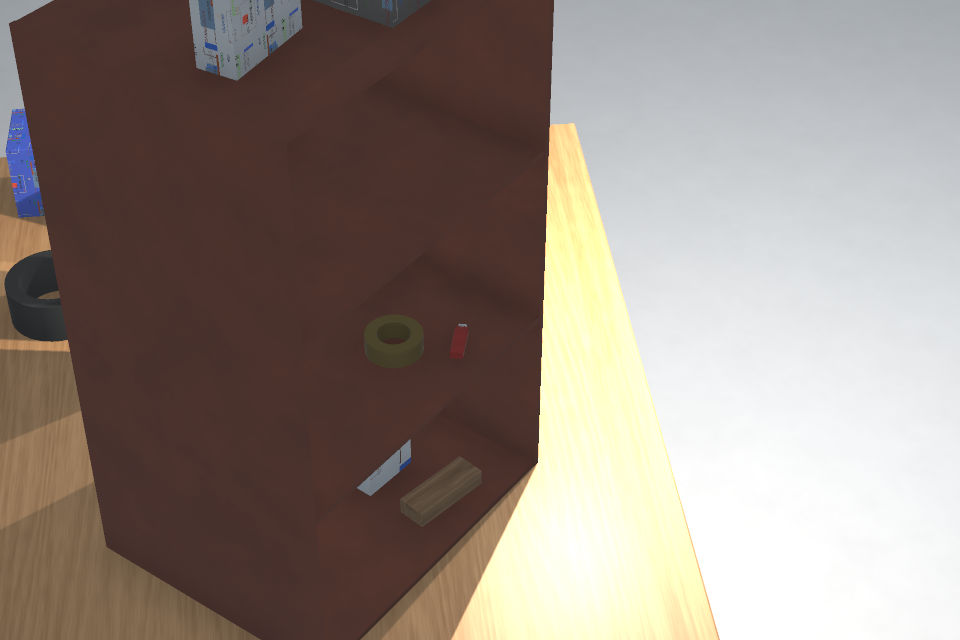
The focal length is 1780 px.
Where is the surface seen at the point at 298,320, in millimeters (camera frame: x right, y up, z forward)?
(-137, 0, 1345)

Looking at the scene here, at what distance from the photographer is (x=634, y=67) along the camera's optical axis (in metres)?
3.634

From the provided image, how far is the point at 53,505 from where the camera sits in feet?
5.812

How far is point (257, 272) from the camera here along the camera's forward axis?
1337mm

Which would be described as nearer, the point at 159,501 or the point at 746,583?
the point at 159,501

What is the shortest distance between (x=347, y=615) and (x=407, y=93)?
1.599 ft

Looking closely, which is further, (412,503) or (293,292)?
(412,503)

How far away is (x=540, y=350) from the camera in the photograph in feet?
5.653

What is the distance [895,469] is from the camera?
8.955 ft

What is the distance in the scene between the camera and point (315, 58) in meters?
1.324

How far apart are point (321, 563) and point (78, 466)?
0.960 ft

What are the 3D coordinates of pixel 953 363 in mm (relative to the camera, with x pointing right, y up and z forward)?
(778, -72, 2923)

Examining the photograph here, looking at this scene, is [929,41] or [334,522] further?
[929,41]

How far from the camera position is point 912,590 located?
2539 millimetres

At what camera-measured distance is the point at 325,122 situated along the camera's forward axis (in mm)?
1604

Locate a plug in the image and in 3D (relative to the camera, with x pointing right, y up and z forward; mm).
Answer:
(459, 341), at (-19, -20, 1652)

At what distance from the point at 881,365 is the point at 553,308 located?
3.523 feet

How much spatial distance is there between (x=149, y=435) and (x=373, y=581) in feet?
0.885
